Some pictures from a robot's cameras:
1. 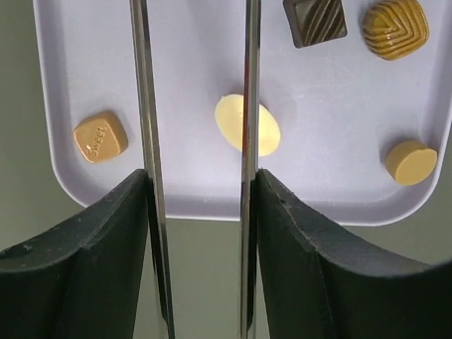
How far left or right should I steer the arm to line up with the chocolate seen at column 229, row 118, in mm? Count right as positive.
14
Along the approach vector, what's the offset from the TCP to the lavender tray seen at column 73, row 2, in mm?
103
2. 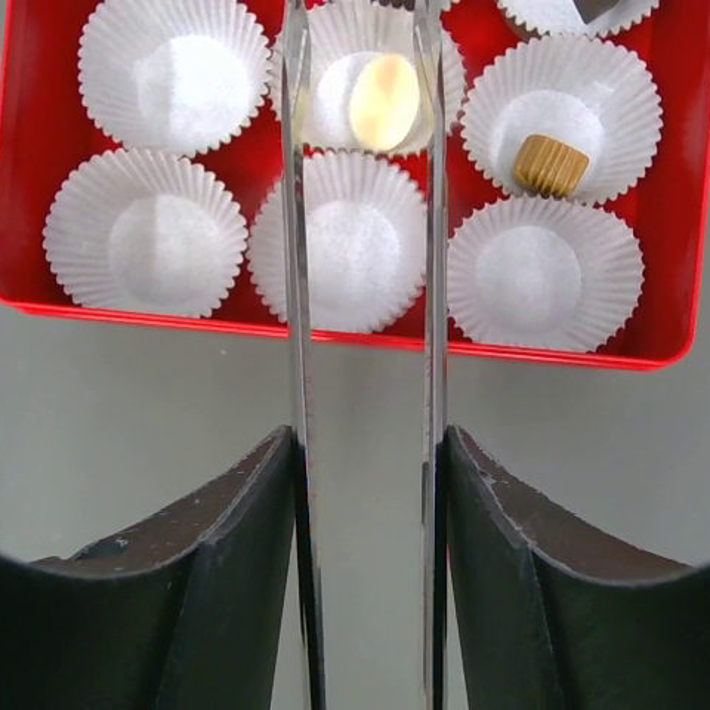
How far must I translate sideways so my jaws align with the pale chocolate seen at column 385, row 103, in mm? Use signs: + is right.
5
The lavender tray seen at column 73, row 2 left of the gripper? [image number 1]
yes
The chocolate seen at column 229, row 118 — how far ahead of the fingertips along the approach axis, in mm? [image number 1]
59
